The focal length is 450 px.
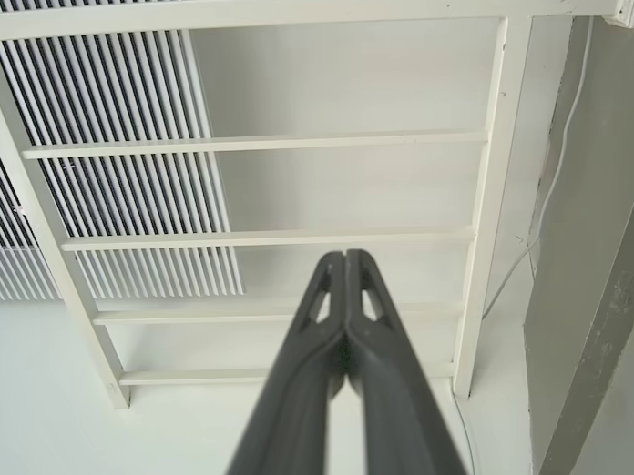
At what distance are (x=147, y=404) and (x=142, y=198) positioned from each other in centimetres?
56.4

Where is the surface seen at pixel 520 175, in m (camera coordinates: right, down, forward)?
(0.459, -0.140, 0.985)

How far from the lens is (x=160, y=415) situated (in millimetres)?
1113

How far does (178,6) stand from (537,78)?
2.249 ft

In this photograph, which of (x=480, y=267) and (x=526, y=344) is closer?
(x=480, y=267)

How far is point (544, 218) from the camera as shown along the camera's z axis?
93.8cm

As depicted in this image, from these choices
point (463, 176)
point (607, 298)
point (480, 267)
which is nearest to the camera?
point (607, 298)

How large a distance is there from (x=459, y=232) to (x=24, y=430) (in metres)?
1.154

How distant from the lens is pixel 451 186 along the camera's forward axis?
1044mm

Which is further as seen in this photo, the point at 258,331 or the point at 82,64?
the point at 258,331

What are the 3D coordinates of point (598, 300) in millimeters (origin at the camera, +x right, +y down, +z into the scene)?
(477, 108, 738)

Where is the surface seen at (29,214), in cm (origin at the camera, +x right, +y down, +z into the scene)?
(-53.4, -4.3, 83.4)

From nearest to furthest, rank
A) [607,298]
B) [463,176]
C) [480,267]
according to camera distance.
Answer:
[607,298], [480,267], [463,176]

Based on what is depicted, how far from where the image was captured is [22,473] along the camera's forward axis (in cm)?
109.3

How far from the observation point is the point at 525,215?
103.3 cm

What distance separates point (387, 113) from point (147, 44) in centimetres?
49.4

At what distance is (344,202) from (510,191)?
0.385 meters

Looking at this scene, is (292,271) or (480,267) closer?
(480,267)

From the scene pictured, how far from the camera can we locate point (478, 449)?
1036 millimetres

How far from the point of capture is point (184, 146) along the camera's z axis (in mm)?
761

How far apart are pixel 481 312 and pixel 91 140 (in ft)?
2.726

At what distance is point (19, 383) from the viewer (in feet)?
3.793

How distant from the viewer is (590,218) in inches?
29.61
